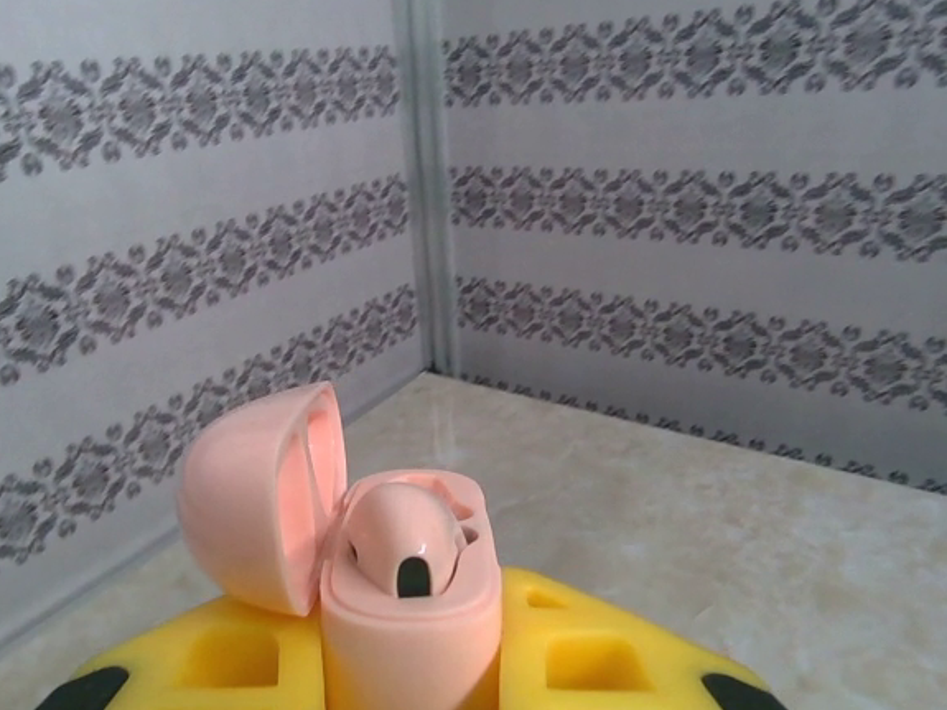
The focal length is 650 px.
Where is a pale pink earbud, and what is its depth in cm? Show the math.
Position in the image: (404, 532)
Endpoints: (363, 498), (448, 583)
Size in pixels = √((448 - 363)² + (583 - 498)²) = 120 px
Actual size ≈ 1.3 cm
Distance = focal length × actual size / size in pixels = 650 × 1.3 / 120 = 7.0 cm
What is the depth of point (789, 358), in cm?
61.2
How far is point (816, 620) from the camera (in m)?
0.42
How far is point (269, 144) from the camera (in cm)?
59.5
